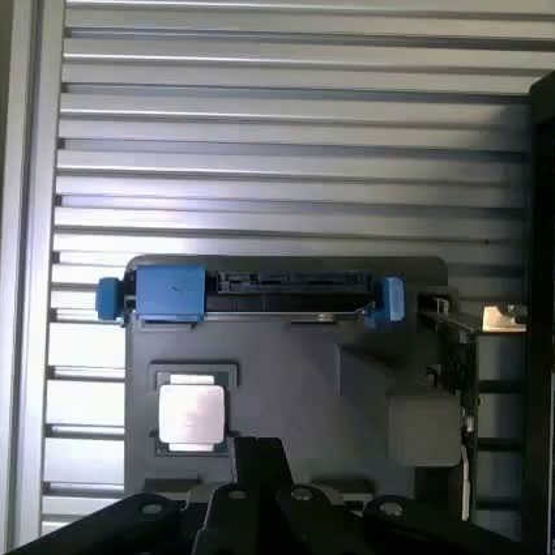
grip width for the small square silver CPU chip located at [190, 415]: 4.1 cm
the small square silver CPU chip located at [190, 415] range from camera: 32.6 cm
